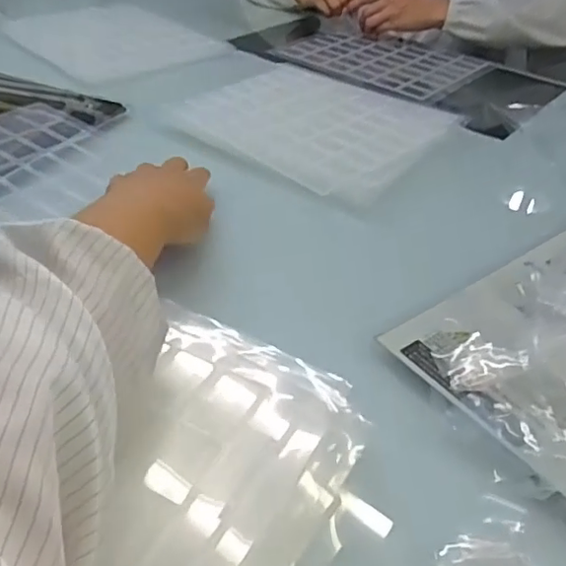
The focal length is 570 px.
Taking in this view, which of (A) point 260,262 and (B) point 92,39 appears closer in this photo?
(A) point 260,262

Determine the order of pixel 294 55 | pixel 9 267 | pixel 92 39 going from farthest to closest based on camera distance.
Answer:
pixel 92 39, pixel 294 55, pixel 9 267

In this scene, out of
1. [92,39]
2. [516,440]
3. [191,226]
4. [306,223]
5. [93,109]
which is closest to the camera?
[516,440]

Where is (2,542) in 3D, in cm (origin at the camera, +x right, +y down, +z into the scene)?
(-7.9, 7.4, 16.3)

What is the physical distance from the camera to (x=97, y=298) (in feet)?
0.833

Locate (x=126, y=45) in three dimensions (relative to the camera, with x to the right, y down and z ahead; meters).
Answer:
(-0.275, -0.417, 1.010)

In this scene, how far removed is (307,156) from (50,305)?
1.279 ft

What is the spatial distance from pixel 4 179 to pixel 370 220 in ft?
1.134

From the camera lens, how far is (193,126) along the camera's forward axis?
0.643 meters

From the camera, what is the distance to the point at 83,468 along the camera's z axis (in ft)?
0.660

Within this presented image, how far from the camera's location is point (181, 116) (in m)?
0.666

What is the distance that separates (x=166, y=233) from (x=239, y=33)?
738 mm

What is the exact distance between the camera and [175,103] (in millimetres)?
706

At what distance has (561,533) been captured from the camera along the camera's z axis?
0.320 metres

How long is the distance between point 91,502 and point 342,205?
0.397 meters

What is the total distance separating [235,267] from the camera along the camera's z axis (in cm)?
55.5

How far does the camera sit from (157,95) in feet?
2.407

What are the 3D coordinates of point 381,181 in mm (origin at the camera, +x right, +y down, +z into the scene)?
(96, -99, 562)

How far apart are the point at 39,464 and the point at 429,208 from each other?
0.445m

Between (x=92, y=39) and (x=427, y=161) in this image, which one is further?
(x=92, y=39)

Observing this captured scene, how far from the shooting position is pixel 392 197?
0.549 m

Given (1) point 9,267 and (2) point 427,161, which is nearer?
(1) point 9,267

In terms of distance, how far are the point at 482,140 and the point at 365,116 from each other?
0.144 metres
